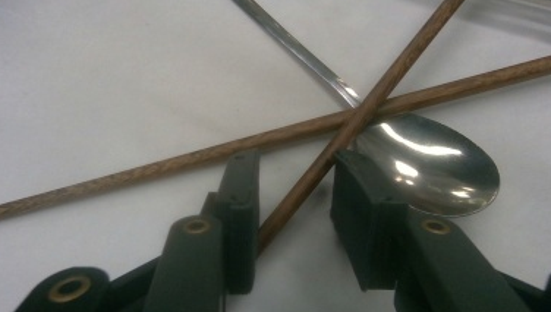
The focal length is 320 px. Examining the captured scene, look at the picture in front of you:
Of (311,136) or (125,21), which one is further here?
(125,21)

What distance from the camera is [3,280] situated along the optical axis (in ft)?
0.343

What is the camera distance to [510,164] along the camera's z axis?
0.117m

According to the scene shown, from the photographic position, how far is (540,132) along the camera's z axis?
12.2 cm

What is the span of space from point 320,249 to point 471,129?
76 mm

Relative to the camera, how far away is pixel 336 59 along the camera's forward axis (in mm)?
145

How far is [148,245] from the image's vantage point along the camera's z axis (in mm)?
108

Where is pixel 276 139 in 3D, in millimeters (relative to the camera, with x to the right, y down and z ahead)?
(0, -6, 124)

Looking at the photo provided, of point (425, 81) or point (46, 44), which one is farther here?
point (46, 44)

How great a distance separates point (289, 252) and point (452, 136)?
0.067 m

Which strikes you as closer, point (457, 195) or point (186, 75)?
point (457, 195)

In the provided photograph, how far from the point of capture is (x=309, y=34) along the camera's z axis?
0.503ft

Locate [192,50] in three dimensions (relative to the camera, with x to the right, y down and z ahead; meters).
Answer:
(-0.040, -0.051, 0.152)

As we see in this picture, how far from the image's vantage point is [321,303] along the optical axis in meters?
0.098

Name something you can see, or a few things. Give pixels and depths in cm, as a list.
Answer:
- steel spoon [428, 158]: 9.0 cm

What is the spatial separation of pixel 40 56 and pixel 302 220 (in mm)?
153

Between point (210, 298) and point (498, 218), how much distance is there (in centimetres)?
10.3

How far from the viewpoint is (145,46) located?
0.508 ft
